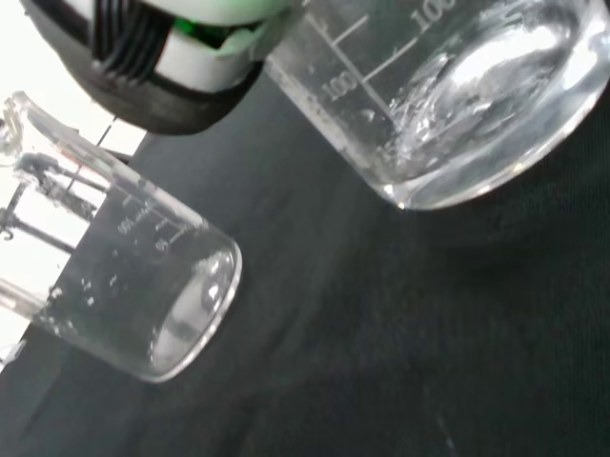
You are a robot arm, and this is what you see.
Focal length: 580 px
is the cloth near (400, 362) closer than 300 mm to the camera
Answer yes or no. yes
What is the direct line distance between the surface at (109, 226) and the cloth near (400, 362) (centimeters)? approx. 11.4 cm
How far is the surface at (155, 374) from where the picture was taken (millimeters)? approx. 208 mm
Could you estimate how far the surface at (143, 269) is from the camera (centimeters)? approx. 19.7 cm
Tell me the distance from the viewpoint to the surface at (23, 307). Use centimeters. approx. 18.6 cm
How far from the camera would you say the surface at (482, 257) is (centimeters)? approx. 12.1 cm
